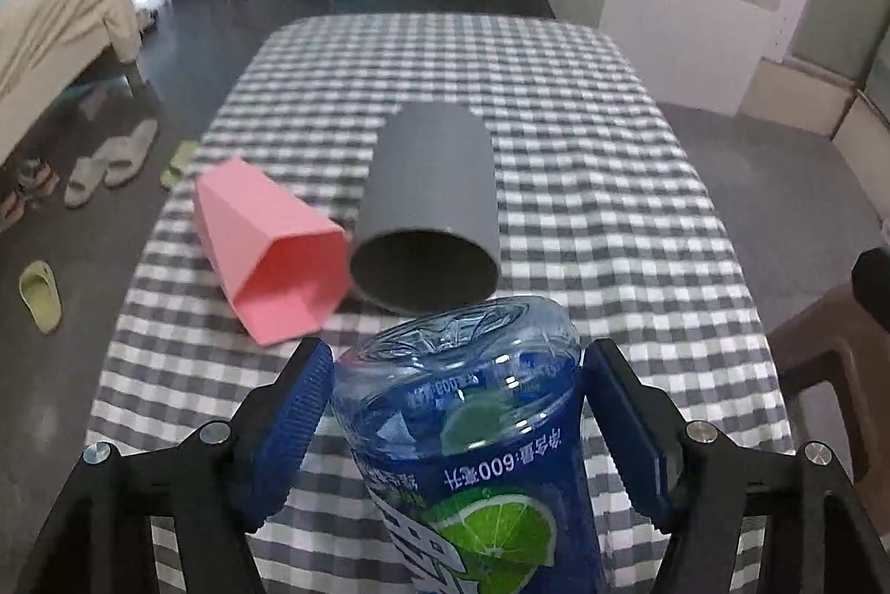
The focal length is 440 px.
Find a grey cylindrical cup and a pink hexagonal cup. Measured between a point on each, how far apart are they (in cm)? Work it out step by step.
Grey cylindrical cup: pixel (407, 256), depth ≈ 23.6 cm
Pink hexagonal cup: pixel (280, 260), depth ≈ 22.2 cm
Gap across the image ≈ 6.8 cm
Depth gap = 23.6 - 22.2 = 1.4 cm
Total distance = √(gap across the image² + depth gap²) = √(6.8² + 1.4²) = 6.9 cm
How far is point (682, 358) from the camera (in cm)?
20.9
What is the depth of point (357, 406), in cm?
9.2
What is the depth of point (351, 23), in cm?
45.0
